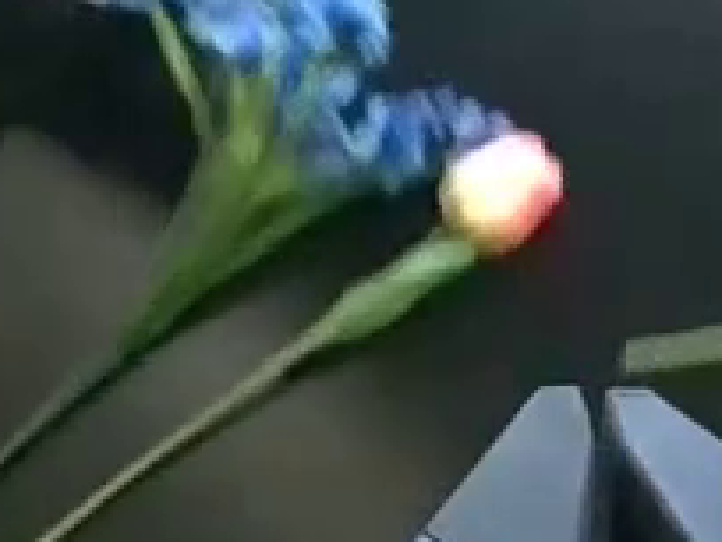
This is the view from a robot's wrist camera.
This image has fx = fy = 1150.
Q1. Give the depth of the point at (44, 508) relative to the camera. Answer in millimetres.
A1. Close to 489 millimetres.

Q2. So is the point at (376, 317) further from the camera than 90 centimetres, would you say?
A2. nope

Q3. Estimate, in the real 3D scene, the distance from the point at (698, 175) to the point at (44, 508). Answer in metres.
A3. Approximately 0.298 metres.

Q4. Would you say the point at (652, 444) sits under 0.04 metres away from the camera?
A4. nope

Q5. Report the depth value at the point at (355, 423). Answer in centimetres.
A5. 45.6 centimetres or so.

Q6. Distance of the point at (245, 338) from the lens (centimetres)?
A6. It's 49.1 centimetres away.

